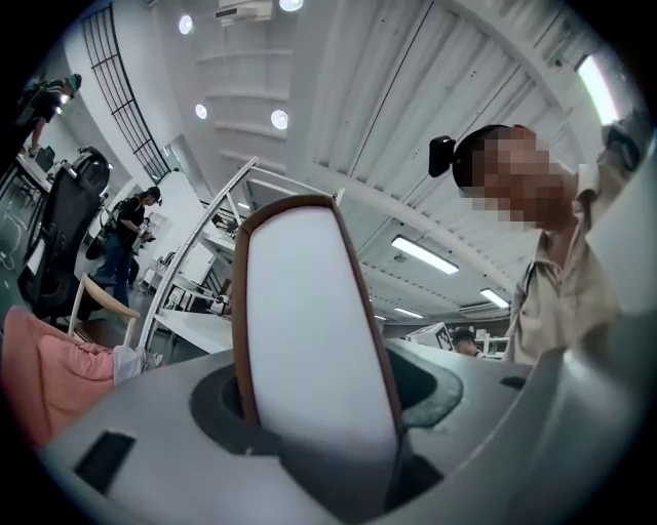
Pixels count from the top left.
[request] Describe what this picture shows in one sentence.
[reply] A fisheye view of a bright indoor workspace shows a white object with a brown edge in the middle, a person in a beige shirt on the right, and chairs and other people in the background.
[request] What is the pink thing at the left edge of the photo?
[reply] It looks like a pink padded seat.
[request] Of the spot at <309, 339> and the spot at pixel <311, 119>, is the latter farther from the camera?
[reply] yes
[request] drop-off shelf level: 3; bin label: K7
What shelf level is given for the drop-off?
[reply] The drop-off shelf level is 3.
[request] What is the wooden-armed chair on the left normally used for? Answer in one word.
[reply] Sitting
